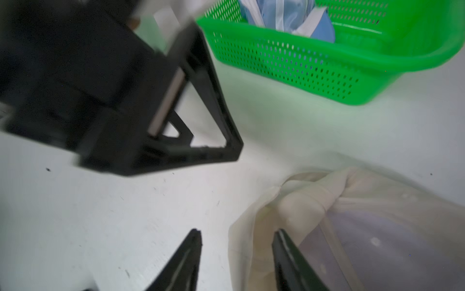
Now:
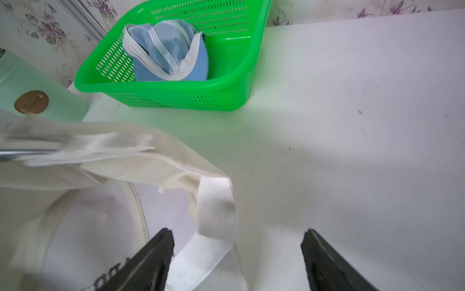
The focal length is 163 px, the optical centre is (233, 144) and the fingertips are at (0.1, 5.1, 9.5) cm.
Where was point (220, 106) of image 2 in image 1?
[347, 95]
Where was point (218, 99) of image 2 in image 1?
[358, 85]
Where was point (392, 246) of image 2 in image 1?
out of view
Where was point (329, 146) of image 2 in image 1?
out of view
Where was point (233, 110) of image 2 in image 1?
[352, 105]
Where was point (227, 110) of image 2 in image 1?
[345, 103]
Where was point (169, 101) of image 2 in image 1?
[277, 66]
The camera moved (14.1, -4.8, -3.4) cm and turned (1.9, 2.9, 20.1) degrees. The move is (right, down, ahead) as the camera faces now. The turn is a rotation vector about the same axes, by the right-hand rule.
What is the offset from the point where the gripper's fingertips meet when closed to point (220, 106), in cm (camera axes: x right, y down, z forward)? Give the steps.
Match in image 1: (347, 95)
Lens distortion: small
Without the rotation = (347, 95) rotated by (-1.9, -2.9, -20.1) degrees = (312, 69)
Parallax in x = 312 - 220 = 92 px
Pixels from centre = 312 - 233 = 79 px
Depth = (focal length · move right - pixels from centre · move ahead) / parallax = (163 · 14.1 - 79 · (-3.4)) / 92 = (2298.3 - (-268.6)) / 92 = 2566.9 / 92 = 27.9 cm
Right of the camera ≈ -2.3 cm
Down from the camera ≈ -6.1 cm
Offset = (right, down, depth) - fingertips = (-2.3, -6.1, 27.9) - (0.1, 5.1, 9.5) = (-2.4, -11.2, 18.4) cm
Between the fingers? no
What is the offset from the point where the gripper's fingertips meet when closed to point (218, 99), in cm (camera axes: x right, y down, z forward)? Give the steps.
Match in image 1: (358, 85)
Lens distortion: small
Without the rotation = (358, 85) rotated by (-1.9, -2.9, -20.1) degrees = (319, 57)
Parallax in x = 319 - 218 = 101 px
Pixels from centre = 319 - 233 = 86 px
Depth = (focal length · move right - pixels from centre · move ahead) / parallax = (163 · 14.1 - 86 · (-3.4)) / 101 = (2298.3 - (-292.4)) / 101 = 2590.7 / 101 = 25.7 cm
Right of the camera ≈ -2.5 cm
Down from the camera ≈ -6.6 cm
Offset = (right, down, depth) - fingertips = (-2.5, -6.6, 25.7) - (0.1, 5.1, 9.5) = (-2.6, -11.7, 16.2) cm
Between the fingers? no
